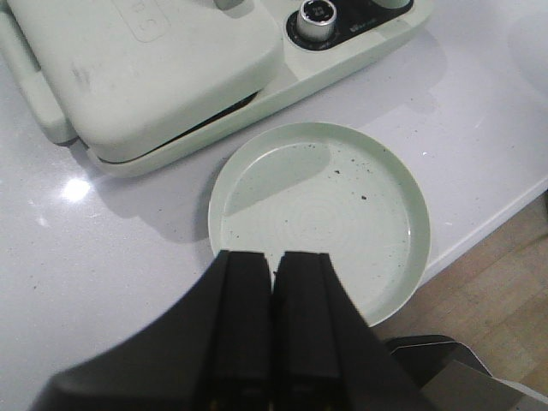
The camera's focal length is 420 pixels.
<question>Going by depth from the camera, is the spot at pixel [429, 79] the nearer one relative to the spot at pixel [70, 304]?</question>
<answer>No.</answer>
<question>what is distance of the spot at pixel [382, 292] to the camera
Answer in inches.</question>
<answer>13.5 inches.</answer>
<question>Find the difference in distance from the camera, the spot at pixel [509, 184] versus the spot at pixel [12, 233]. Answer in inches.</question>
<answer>2.1 inches.</answer>
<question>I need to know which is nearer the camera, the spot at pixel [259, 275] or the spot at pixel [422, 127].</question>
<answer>The spot at pixel [259, 275].</answer>
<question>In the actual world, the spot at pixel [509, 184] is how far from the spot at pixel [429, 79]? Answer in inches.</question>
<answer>5.2 inches.</answer>
